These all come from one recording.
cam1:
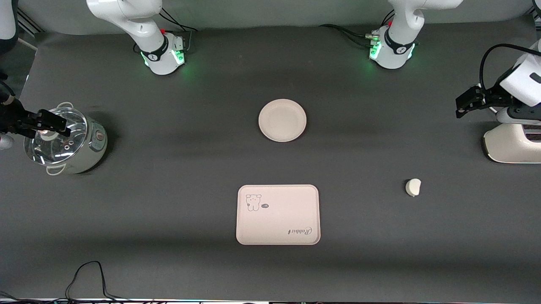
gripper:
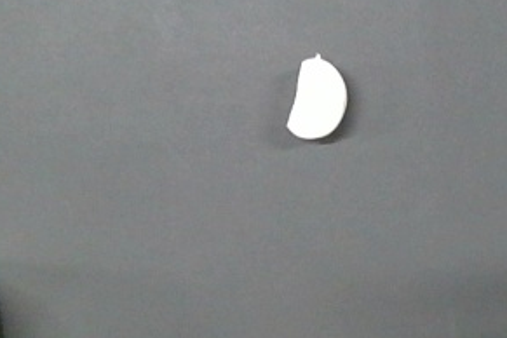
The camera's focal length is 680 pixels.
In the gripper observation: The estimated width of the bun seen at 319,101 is 4.4 centimeters.
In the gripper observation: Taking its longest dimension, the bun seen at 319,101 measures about 6.5 centimeters.
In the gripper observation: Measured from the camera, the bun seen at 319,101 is 54.7 centimeters away.
